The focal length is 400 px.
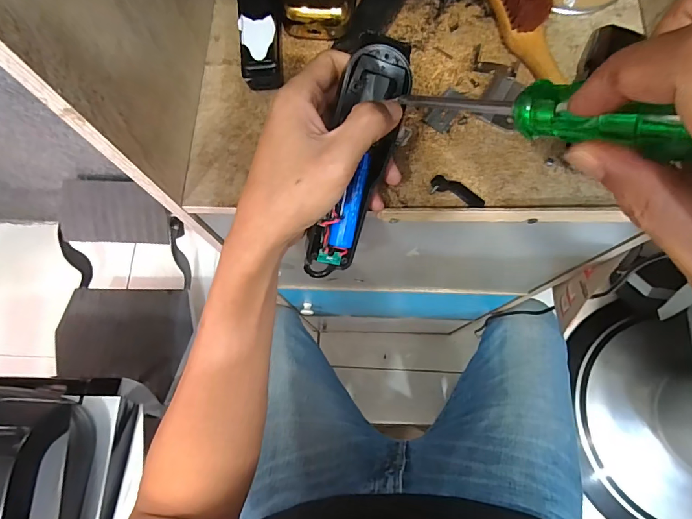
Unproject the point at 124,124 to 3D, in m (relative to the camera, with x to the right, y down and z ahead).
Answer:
(-0.132, -0.080, 0.239)

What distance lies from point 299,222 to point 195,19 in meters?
0.208

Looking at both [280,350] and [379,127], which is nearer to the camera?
[379,127]

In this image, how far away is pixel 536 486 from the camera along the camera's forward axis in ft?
1.646

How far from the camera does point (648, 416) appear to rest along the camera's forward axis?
983mm

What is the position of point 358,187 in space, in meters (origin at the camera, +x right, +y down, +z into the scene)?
(0.009, -0.051, 0.284)

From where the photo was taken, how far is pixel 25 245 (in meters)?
1.284

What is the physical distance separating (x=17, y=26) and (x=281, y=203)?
0.461ft

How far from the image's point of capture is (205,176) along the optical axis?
32.3 centimetres

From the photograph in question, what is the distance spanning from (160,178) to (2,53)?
12.5 centimetres

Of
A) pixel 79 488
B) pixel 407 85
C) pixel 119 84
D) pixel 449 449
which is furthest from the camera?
pixel 79 488

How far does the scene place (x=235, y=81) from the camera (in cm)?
34.7

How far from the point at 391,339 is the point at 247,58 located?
937 mm

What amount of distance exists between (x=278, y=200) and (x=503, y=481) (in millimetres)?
471

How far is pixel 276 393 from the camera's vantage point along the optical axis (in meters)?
0.600

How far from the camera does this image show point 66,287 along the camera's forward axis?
4.309 ft

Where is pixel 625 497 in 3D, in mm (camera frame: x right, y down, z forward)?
(679, 577, 976)

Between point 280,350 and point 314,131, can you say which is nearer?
point 314,131

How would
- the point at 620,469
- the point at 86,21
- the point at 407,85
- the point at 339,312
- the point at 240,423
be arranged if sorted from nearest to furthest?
the point at 86,21, the point at 407,85, the point at 240,423, the point at 339,312, the point at 620,469

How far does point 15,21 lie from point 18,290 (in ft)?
4.735

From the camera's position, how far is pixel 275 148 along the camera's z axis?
0.249 m

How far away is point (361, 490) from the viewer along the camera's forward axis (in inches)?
19.39

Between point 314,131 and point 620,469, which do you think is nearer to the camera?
point 314,131
